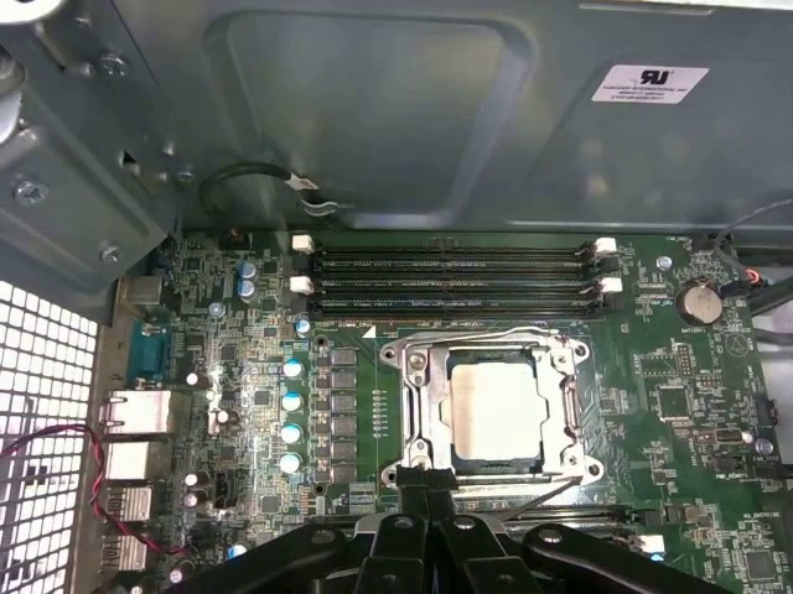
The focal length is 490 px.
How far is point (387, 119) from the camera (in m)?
0.17
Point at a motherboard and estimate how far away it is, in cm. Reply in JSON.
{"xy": [315, 361], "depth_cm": 23.3}
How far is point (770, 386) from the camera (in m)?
0.26
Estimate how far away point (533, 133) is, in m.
0.18
